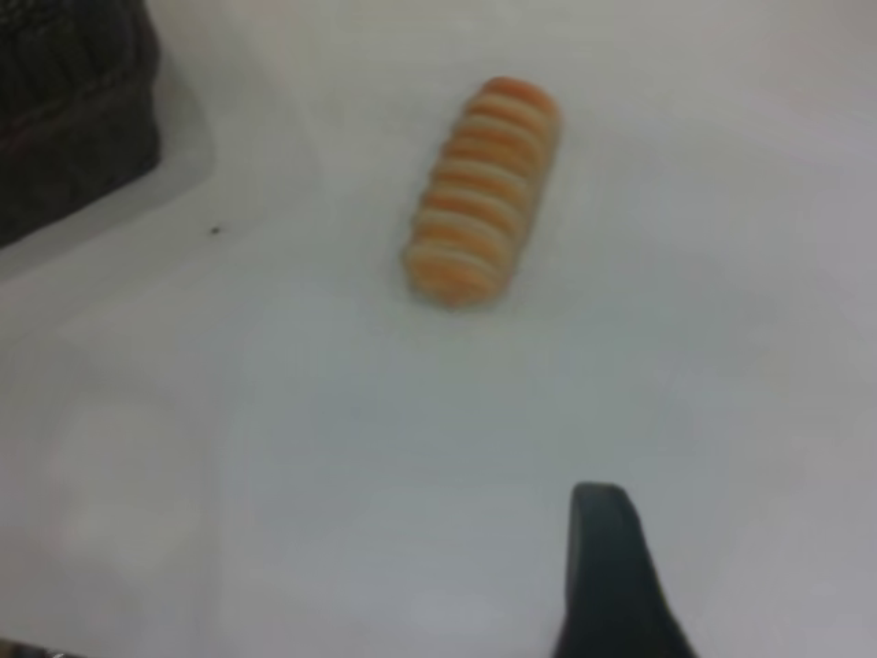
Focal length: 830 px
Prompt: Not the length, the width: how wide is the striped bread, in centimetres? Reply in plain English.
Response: For the striped bread, the width is 6.2 centimeters.

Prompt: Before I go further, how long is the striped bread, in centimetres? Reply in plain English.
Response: A ruler laid along the striped bread would read about 13.9 centimeters.

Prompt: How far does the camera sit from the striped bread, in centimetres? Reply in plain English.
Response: The z-distance from the camera to the striped bread is 45.1 centimeters.

